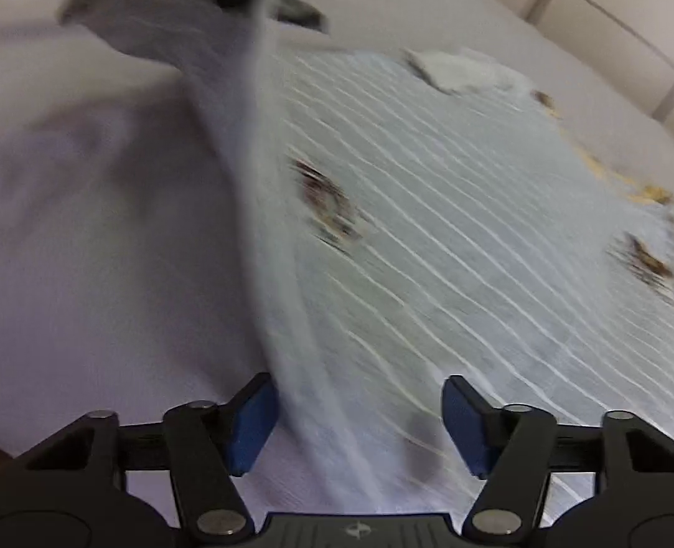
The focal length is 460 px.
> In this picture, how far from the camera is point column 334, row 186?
229 mm
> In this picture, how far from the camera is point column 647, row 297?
313 mm
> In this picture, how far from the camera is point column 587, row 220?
367 mm
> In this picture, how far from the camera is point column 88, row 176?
181 mm
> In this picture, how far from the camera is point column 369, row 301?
188 mm
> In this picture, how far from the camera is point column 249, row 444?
100 mm
